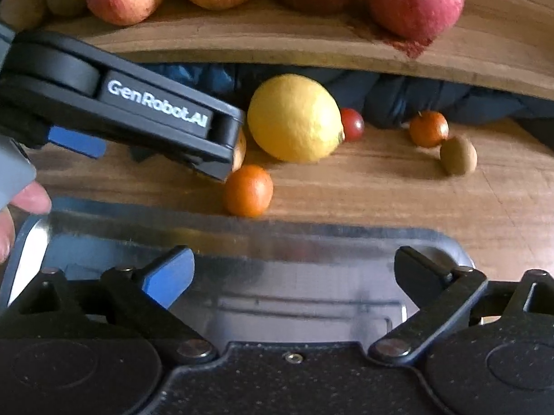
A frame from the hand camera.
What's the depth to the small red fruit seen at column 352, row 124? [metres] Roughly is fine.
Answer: ~0.23 metres.
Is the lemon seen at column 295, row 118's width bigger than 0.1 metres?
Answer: No.
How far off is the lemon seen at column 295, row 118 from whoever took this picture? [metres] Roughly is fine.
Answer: ~0.20 metres.
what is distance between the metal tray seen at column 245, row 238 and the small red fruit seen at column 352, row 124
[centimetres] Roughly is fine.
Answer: ~11 centimetres.
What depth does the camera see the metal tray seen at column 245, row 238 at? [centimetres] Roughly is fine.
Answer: ~19 centimetres.
